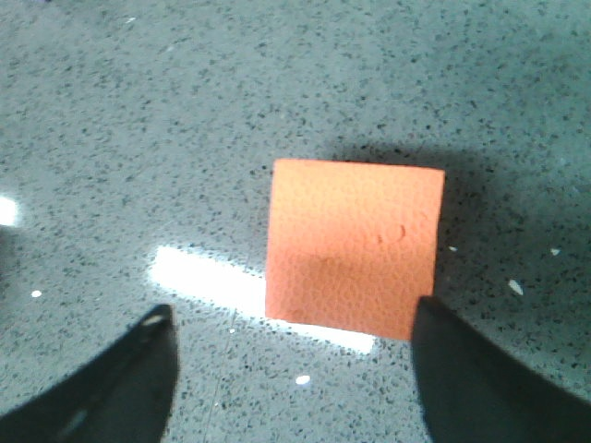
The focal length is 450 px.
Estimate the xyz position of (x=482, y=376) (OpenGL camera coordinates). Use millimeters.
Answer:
(32, -28, -78)

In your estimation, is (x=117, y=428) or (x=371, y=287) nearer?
(x=117, y=428)

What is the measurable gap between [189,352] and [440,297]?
0.129 metres

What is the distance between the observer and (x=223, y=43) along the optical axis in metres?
0.235

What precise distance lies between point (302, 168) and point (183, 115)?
0.349 ft

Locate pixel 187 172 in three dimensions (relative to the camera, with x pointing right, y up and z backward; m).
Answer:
(-0.055, 0.020, -0.240)

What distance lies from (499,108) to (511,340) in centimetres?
10.3

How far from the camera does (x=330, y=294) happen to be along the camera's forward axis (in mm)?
159

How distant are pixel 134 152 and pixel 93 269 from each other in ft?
0.224

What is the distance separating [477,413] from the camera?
7.8 cm

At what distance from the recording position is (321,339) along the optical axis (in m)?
0.222

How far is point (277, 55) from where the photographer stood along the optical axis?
22.9 centimetres

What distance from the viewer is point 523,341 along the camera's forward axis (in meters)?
0.202

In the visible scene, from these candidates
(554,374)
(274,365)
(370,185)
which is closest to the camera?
(370,185)

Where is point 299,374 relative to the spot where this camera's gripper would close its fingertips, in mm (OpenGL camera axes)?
(1, -48, -108)

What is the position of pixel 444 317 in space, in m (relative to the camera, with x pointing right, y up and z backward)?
(0.033, -0.024, -0.100)

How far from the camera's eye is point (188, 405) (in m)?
0.238

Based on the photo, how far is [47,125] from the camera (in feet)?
0.847

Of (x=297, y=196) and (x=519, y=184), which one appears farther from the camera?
(x=519, y=184)

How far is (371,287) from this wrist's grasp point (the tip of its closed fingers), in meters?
0.046

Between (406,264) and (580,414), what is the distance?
87mm

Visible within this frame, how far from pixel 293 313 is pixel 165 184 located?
4.58 inches

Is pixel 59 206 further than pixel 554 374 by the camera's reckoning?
Yes

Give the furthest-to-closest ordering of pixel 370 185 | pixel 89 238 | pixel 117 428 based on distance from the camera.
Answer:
pixel 89 238, pixel 370 185, pixel 117 428

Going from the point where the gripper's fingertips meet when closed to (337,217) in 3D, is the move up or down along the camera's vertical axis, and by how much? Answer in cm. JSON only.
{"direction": "up", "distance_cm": 3.0}

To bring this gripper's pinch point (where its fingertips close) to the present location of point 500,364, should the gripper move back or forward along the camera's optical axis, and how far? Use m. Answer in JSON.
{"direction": "back", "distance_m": 0.034}

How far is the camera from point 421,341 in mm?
105
